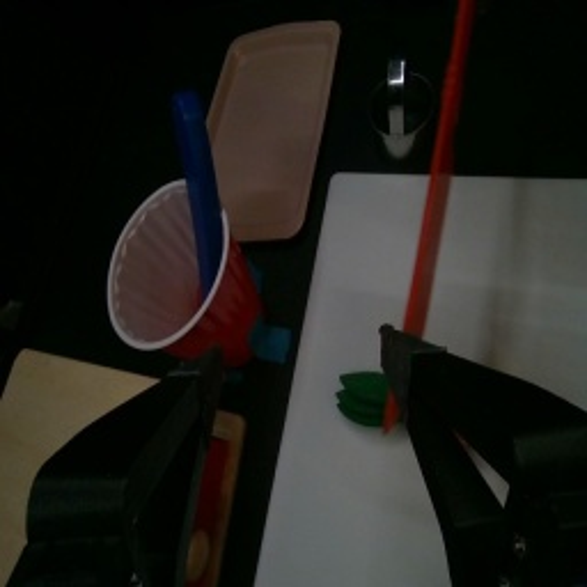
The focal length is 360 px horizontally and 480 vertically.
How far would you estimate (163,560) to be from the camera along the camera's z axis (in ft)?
0.319

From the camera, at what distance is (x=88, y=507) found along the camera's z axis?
0.068 m

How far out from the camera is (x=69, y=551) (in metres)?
0.068

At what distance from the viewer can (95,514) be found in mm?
68

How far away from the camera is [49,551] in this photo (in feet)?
0.223

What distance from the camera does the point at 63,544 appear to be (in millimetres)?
68

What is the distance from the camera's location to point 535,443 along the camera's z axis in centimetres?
7.3

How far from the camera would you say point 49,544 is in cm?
6.8
